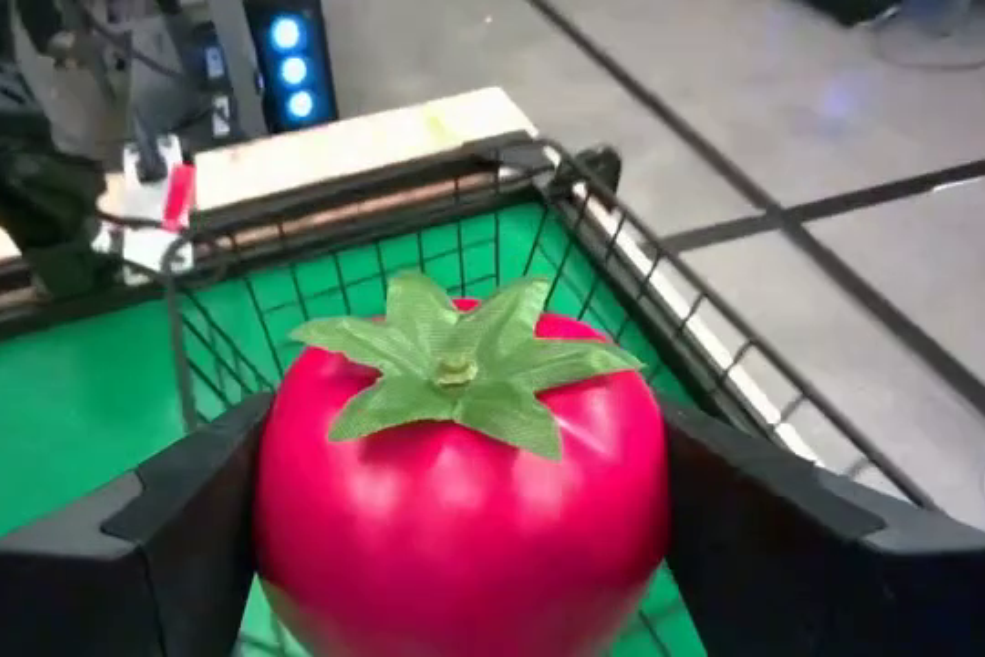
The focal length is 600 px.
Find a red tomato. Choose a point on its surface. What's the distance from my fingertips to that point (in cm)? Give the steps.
Where the fingertips would meet: at (470, 426), depth ≈ 10.9 cm
Red tomato: at (455, 546), depth ≈ 7.2 cm
Ahead = object depth − fingertip depth = 7.2 − 10.9 = -3.7 cm
Right of the fingertips ≈ -0.5 cm
Down from the fingertips ≈ 0.8 cm
Distance = √(ahead² + right² + down²) = √((-3.7)² + (-0.5)² + 0.8²) = 3.8 cm
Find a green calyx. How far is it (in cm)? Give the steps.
Pixel: (466, 365)
Opposite edges: (326, 350), (609, 374)
Span in the image = √((609 − 326)² + (374 − 350)²) = 284 px
Actual span ≈ 4.1 cm
Distance from the camera = focal length × actual span / span in the image = 600 × 4.1 / 284 = 8.7 cm
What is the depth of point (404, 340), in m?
0.09
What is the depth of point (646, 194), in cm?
172.6
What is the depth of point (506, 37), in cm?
245.9
